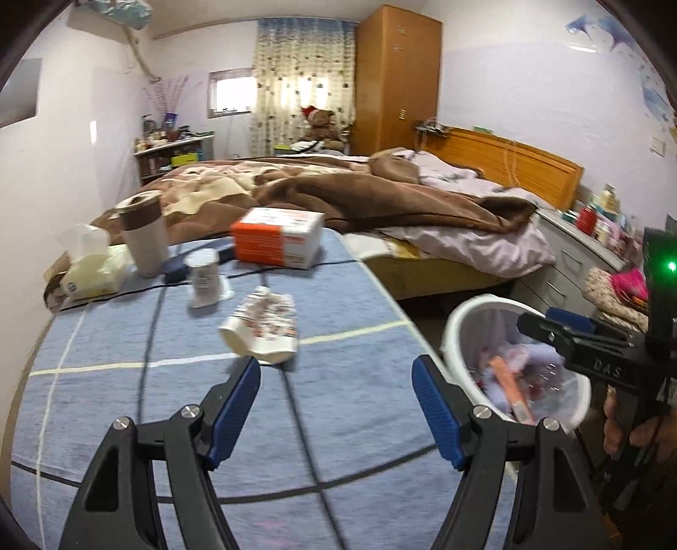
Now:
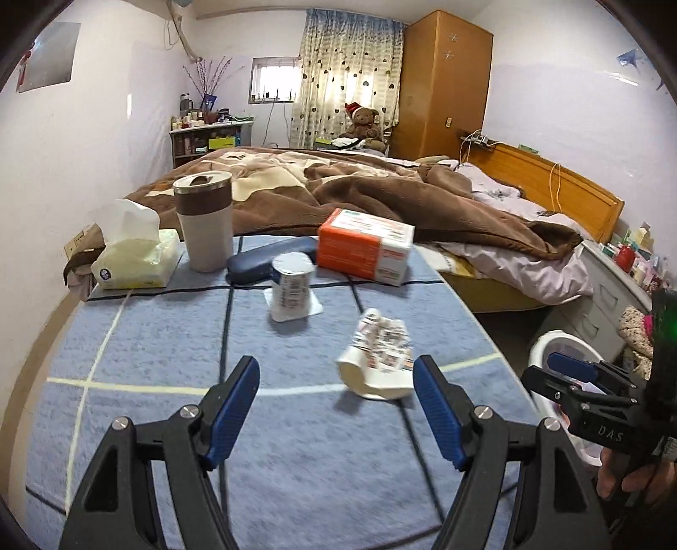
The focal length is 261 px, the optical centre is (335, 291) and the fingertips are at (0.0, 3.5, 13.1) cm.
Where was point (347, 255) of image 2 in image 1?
[257, 247]
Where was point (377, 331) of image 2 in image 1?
[265, 305]
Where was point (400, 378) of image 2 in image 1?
[282, 343]
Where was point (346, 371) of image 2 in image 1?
[229, 338]
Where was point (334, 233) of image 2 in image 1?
[242, 229]
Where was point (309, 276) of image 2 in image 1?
[218, 267]
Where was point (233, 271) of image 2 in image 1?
[166, 273]
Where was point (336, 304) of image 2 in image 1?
[246, 289]
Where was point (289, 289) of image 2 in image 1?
[198, 279]
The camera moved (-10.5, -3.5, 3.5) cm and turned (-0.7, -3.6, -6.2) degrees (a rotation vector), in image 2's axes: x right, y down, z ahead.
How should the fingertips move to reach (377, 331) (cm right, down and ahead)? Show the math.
Match in image 1: (265, 305)
Lens distortion: small
Without the rotation = (265, 305) rotated by (0.7, 3.6, 6.2) degrees = (281, 295)
Disparity in x = 281 - 377 = -96 px
Pixels from centre = 281 - 335 = -54 px
Depth = (focal length * move right - pixels from centre * move ahead) / disparity = (261 * (-10.5) - (-54) * 3.5) / (-96) = (-2740.5 - (-189)) / (-96) = -2551.5 / (-96) = 26.6 cm
Right of the camera = (x - centre x) * depth / focal length = (377 - 335) * 26.6 / 261 = 4.3 cm
Down from the camera = (y - centre y) * depth / focal length = (331 - 291) * 26.6 / 261 = 4.1 cm
From the fingertips = (right, down, depth) - fingertips = (4.3, 4.1, 26.6) - (0.0, 3.5, 13.1) = (4.3, 0.6, 13.5) cm
Between the fingers? no
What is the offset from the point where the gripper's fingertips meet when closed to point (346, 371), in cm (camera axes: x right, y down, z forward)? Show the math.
Match in image 1: (229, 338)
Lens distortion: too large to triangulate
Depth by eye ~ 21.4 cm
Right of the camera = (x - centre x) * depth / focal length = (346 - 335) * 21.4 / 261 = 0.9 cm
Down from the camera = (y - centre y) * depth / focal length = (371 - 291) * 21.4 / 261 = 6.6 cm
From the fingertips = (right, down, depth) - fingertips = (0.9, 6.6, 21.4) - (0.0, 3.5, 13.1) = (0.9, 3.1, 8.3) cm
Between the fingers? no
